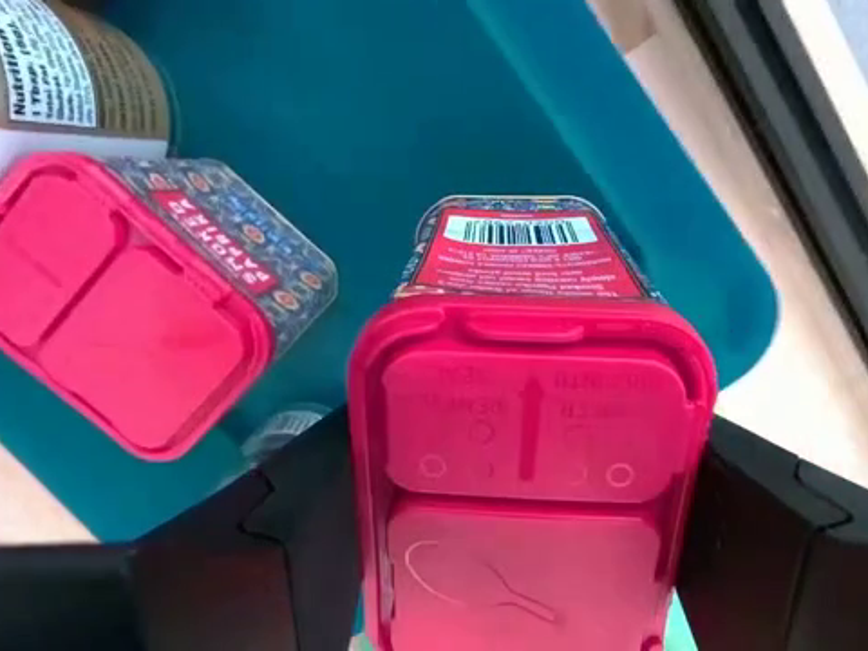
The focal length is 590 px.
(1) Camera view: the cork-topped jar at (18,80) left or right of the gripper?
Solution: left
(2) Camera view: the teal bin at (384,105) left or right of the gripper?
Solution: left
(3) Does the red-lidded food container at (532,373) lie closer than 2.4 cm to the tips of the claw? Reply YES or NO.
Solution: NO
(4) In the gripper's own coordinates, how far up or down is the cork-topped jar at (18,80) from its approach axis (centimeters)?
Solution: up: 6.0
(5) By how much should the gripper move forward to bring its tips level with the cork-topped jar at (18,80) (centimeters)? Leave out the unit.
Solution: 3.4
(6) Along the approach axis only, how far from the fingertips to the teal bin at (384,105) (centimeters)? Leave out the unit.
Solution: 12.1
